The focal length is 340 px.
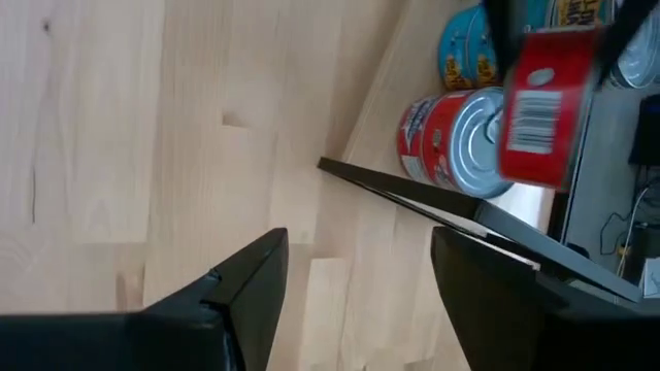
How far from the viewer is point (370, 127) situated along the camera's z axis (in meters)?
0.28

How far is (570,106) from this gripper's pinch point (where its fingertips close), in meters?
0.12

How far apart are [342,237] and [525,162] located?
0.20 meters

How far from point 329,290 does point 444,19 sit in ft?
0.92

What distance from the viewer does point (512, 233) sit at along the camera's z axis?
166mm

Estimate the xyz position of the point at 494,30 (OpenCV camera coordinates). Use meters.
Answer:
(0.081, -0.077, 0.165)

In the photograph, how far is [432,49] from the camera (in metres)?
0.30

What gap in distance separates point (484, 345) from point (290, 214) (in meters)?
0.24

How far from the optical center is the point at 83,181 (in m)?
0.23

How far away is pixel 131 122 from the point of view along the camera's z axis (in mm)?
242

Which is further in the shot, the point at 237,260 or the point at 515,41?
the point at 515,41

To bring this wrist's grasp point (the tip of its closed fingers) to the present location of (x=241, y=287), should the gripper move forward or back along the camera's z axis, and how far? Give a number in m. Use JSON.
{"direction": "back", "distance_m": 0.044}

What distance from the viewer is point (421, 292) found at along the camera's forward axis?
1.319 ft

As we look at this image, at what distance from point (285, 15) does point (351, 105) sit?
3.82 inches

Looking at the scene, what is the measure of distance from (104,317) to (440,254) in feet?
0.28

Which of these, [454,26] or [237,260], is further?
[454,26]

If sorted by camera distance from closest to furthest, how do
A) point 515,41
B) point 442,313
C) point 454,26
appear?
point 515,41, point 454,26, point 442,313

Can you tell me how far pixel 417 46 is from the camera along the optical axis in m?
0.29

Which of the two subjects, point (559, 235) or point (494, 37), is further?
point (559, 235)

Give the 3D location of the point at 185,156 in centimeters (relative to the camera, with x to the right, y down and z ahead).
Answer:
(-11.5, -2.2, 26.2)

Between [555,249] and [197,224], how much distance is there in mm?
252

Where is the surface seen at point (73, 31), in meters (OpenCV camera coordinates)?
(-0.171, -0.102, 0.220)

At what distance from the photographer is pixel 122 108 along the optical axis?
9.39 inches

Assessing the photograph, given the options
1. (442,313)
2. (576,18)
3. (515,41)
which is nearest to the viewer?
(515,41)

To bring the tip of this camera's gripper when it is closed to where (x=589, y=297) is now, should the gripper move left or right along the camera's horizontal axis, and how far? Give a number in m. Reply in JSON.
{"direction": "right", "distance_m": 0.039}

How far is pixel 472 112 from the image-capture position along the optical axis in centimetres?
24.7

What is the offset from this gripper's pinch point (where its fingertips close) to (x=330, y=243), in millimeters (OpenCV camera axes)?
(-11, 41, 226)
